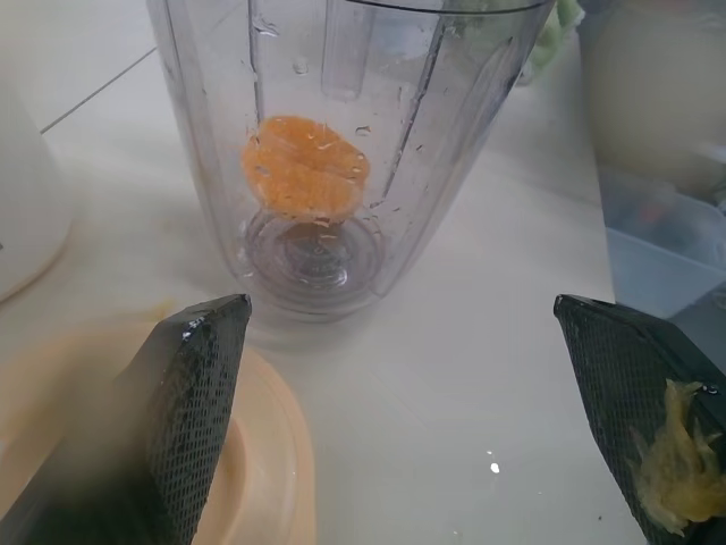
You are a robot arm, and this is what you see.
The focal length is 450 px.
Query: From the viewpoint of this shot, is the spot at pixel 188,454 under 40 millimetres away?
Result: no
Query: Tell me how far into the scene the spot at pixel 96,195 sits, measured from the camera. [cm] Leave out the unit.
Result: 24.6
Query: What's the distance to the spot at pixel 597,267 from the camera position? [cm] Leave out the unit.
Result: 28.3
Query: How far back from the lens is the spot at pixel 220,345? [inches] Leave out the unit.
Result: 3.2
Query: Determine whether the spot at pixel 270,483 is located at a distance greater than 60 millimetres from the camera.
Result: yes
